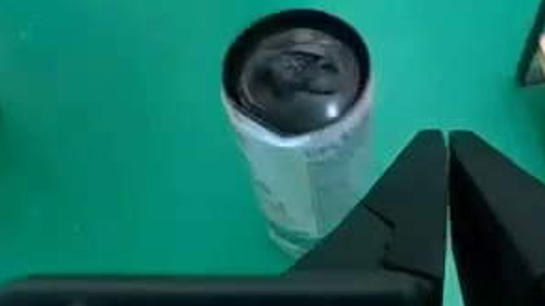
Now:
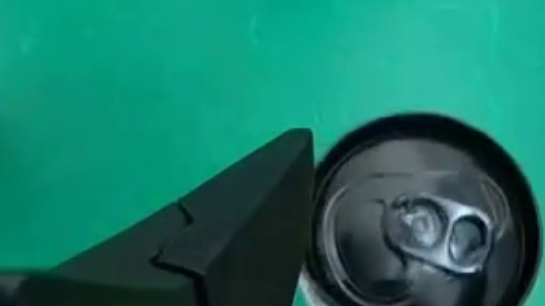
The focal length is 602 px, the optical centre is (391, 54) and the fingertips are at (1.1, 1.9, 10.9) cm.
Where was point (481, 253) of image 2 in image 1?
[337, 88]
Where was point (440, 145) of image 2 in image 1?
[308, 30]
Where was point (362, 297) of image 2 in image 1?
[264, 110]
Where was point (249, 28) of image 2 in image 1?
[201, 17]
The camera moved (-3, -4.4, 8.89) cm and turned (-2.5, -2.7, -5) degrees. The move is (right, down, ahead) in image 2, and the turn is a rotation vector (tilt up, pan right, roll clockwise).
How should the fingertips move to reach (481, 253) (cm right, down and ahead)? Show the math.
In image 1: (337, 88)
Lens distortion: small
Without the rotation = (337, 88) rotated by (2.5, 2.7, 5) degrees = (364, 58)
Parallax in y = 58 - 253 = -195 px
Pixels from centre = 58 - 54 = 4 px
Depth = (focal length * move down - pixels from centre * move ahead) / parallax = (602 * (-4.4) - 4 * 8.89) / (-195) = (-2648.8 - 35.56) / (-195) = -2684.36 / (-195) = 13.8 cm
Right of the camera = (x - centre x) * depth / focal length = (481 - 391) * 13.8 / 602 = 2.1 cm
Down from the camera = (y - centre y) * depth / focal length = (253 - 54) * 13.8 / 602 = 4.6 cm
From the fingertips = (right, down, depth) - fingertips = (2.1, 4.6, 13.8) - (1.1, 1.9, 10.9) = (1.0, 2.7, 2.9) cm
If I closed now, would that point be between the fingertips? no
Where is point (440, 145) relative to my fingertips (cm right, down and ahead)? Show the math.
In image 1: (308, 30)
Lens distortion: small
Without the rotation = (308, 30) rotated by (2.5, 2.7, 5) degrees = (340, -2)
Parallax in y = -2 - 145 = -147 px
Pixels from centre = -2 - 54 = -56 px
Depth = (focal length * move down - pixels from centre * move ahead) / parallax = (602 * (-4.4) - (-56) * 8.89) / (-147) = (-2648.8 - (-497.84)) / (-147) = -2150.96 / (-147) = 14.6 cm
Right of the camera = (x - centre x) * depth / focal length = (440 - 391) * 14.6 / 602 = 1.2 cm
Down from the camera = (y - centre y) * depth / focal length = (145 - 54) * 14.6 / 602 = 2.2 cm
From the fingertips = (right, down, depth) - fingertips = (1.2, 2.2, 14.6) - (1.1, 1.9, 10.9) = (0.1, 0.3, 3.7) cm
If I closed now, would that point be between the fingertips? no
